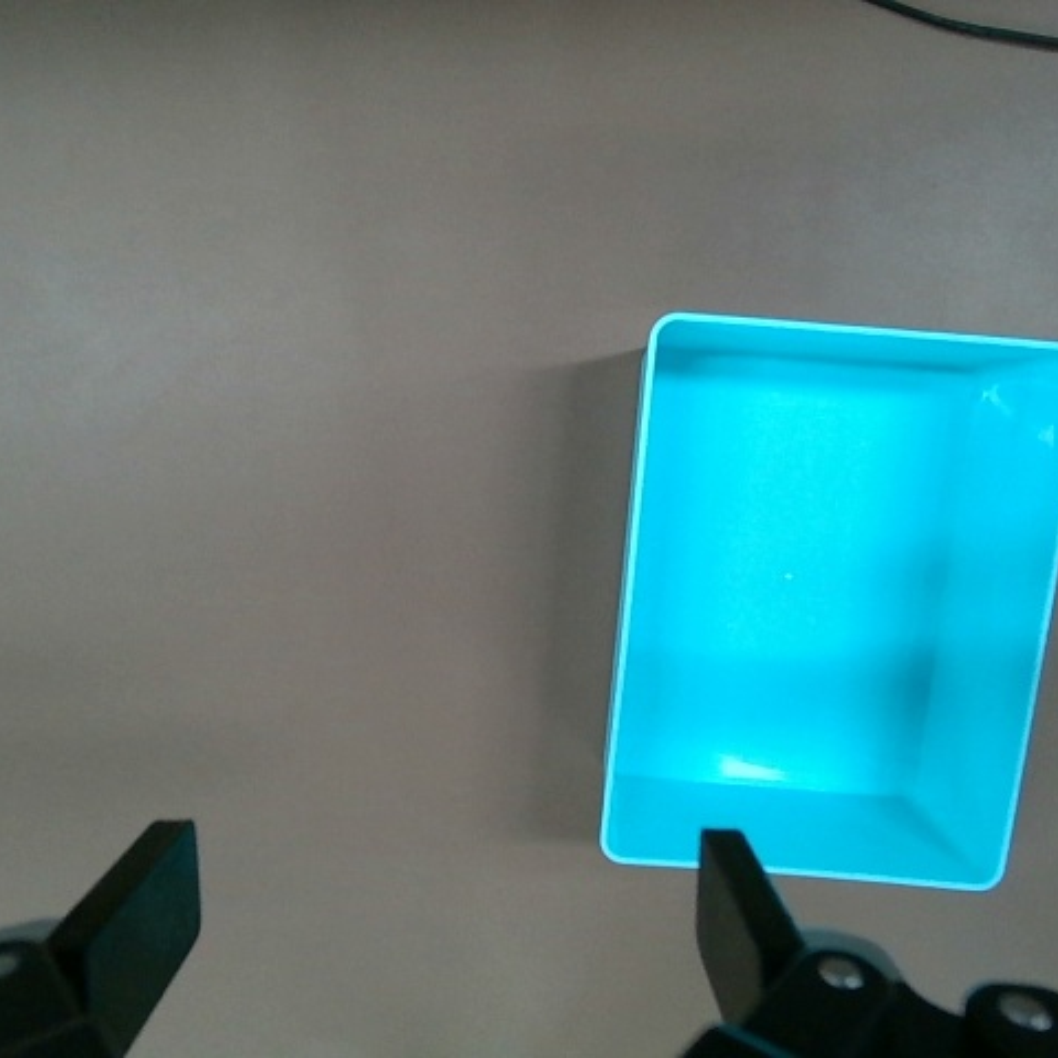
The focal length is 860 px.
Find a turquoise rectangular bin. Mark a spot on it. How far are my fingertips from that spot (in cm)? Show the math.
Where the fingertips would meet: at (455, 843), depth ≈ 16.4 cm
Turquoise rectangular bin: at (851, 505), depth ≈ 56.8 cm
Forward = object depth − fingertip depth = 56.8 − 16.4 = 40.4 cm
Right of the fingertips ≈ 23.7 cm
Down from the fingertips ≈ -7.8 cm
Distance = √(forward² + right² + down²) = √(40.4² + 23.7² + (-7.8)²) = 47.5 cm
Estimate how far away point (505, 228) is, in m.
0.55
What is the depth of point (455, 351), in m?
0.56
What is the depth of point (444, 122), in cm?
53.9
